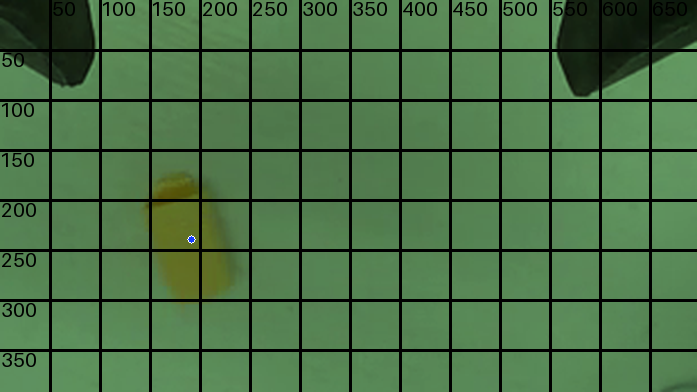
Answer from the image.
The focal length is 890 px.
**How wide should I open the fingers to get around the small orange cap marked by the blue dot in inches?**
1.0

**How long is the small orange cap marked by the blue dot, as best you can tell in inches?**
1.8

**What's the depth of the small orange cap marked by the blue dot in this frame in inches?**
12.3

